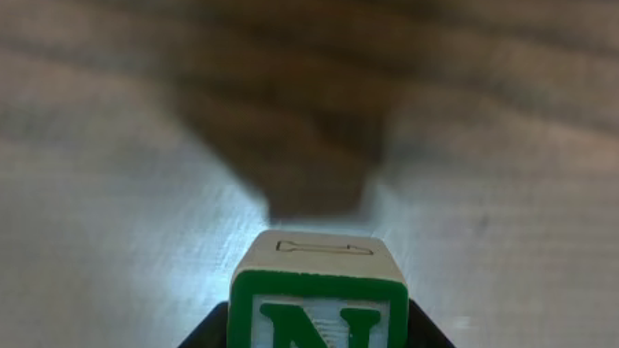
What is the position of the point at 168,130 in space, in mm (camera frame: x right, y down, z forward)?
(-35, -11, 109)

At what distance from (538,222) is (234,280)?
9.0 centimetres

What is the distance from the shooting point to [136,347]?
0.14m

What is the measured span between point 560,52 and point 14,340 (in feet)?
0.56

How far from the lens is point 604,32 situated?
0.336 feet

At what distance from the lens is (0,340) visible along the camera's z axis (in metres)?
0.13

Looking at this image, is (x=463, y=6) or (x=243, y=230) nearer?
(x=463, y=6)

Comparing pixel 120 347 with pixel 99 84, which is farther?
pixel 120 347

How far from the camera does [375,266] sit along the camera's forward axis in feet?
0.26

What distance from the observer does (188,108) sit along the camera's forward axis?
0.11m

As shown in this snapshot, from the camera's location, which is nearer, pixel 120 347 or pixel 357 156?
pixel 357 156

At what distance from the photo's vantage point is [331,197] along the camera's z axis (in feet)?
0.39

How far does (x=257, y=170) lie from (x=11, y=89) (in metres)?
0.06

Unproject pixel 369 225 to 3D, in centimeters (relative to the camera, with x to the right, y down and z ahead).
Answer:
(1.6, 1.4, 12.1)

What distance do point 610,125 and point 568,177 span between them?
0.02 m

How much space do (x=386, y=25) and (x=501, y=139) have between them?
4.2 centimetres

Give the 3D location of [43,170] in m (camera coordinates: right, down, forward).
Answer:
(-0.067, -0.001, 0.112)

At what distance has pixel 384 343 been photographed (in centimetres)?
7.4

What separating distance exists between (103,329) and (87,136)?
0.202 ft

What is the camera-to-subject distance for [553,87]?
10.7 cm

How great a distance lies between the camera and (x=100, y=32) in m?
0.10
